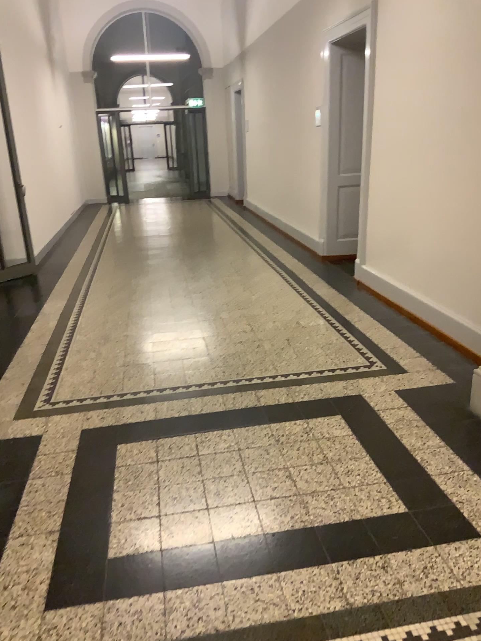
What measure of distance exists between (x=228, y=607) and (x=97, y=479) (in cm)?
95

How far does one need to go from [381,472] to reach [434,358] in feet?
4.46

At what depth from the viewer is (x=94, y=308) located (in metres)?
4.88

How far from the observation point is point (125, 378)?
350cm

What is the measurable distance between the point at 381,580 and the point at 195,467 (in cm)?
100

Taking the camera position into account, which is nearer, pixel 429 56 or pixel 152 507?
pixel 152 507

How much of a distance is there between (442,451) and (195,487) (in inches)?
46.4

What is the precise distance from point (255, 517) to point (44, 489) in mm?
968

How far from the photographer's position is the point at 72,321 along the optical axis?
4.59 m

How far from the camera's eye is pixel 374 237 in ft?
16.0

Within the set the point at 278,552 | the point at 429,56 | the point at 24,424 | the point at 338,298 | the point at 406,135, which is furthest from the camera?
the point at 338,298

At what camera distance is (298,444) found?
8.82 feet

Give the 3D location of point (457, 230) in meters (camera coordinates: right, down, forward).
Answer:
(1.47, -0.61, 3.62)

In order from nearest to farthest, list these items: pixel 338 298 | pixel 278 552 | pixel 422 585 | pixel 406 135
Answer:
pixel 422 585, pixel 278 552, pixel 406 135, pixel 338 298

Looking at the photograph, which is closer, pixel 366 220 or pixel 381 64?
pixel 381 64

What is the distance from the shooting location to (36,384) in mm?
3482

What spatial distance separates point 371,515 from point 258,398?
111 cm

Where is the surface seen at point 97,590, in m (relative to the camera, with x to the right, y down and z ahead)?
(-0.50, 0.94, 1.87)

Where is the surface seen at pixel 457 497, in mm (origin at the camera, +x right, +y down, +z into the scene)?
(904, 737, 2242)

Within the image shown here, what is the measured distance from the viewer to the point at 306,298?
491 centimetres

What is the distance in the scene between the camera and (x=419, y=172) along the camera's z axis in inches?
161

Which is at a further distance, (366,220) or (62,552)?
(366,220)

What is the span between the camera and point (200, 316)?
4.58 meters
